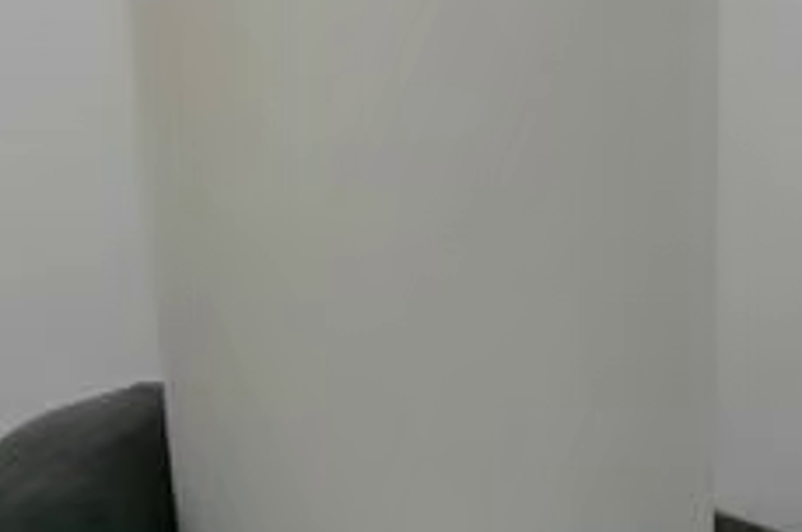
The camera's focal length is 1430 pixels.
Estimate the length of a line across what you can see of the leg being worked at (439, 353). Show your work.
True size: about 3.2 cm
Edge pixels: (162, 353), (712, 353)
Size in the image = 712 - 162 = 550 px
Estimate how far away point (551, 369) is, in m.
0.08
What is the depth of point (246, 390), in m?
0.08
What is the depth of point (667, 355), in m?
0.08
